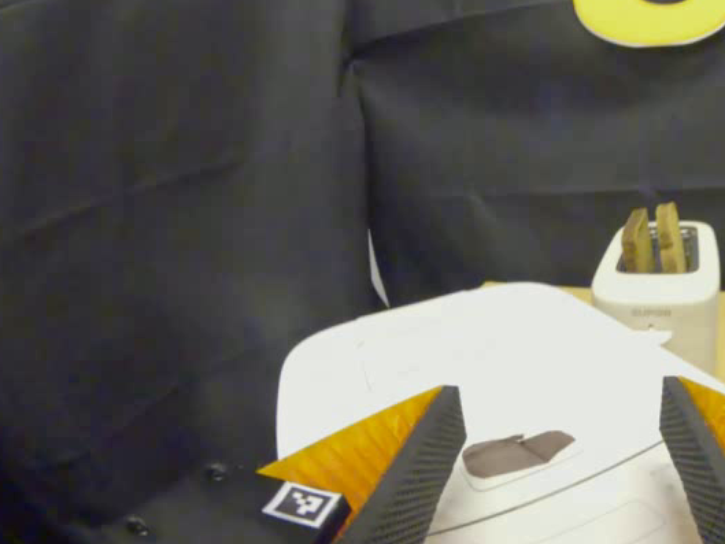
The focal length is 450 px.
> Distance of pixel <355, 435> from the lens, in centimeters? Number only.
13
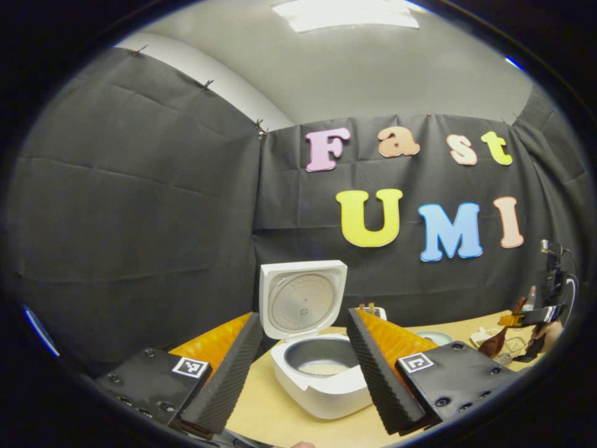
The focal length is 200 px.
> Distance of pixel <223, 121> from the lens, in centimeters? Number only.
115
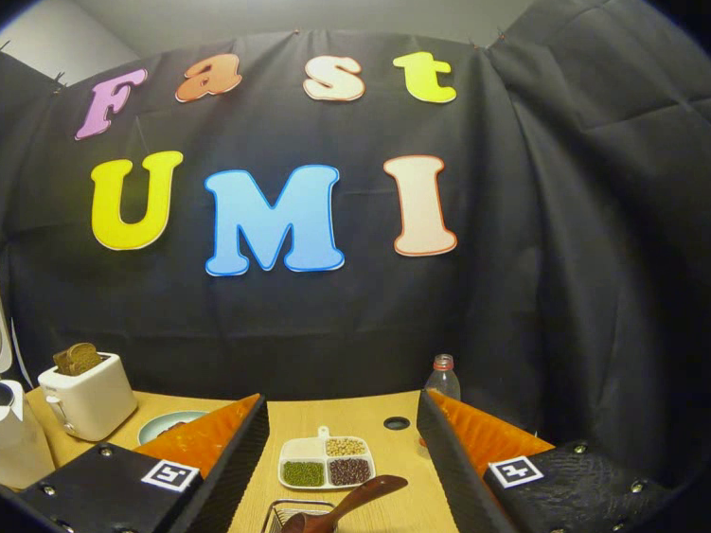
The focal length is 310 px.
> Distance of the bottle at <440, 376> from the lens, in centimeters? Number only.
41
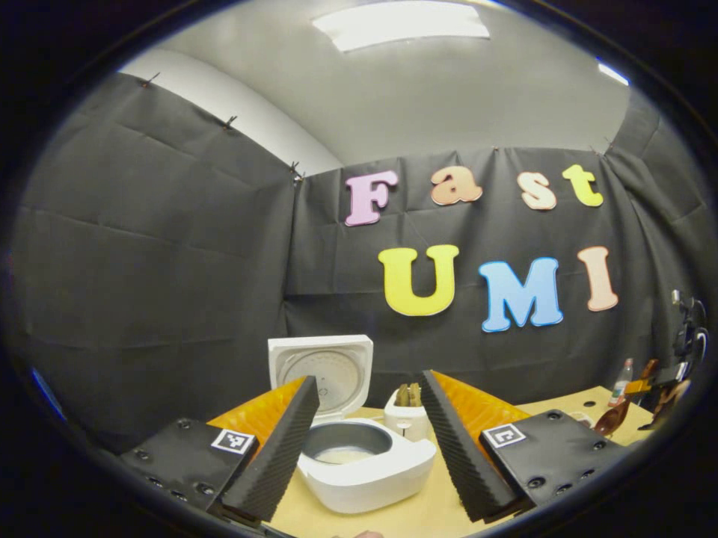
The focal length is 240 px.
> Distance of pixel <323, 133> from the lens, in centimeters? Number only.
284
